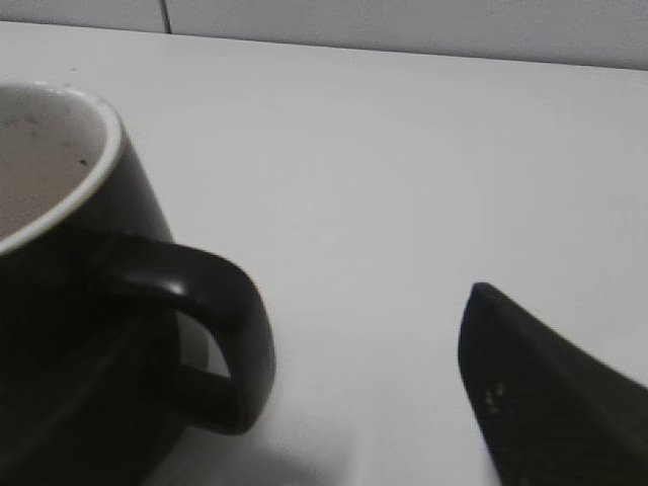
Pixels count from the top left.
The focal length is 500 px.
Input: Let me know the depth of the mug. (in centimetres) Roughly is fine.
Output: 8 cm
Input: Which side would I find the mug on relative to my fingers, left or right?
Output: left
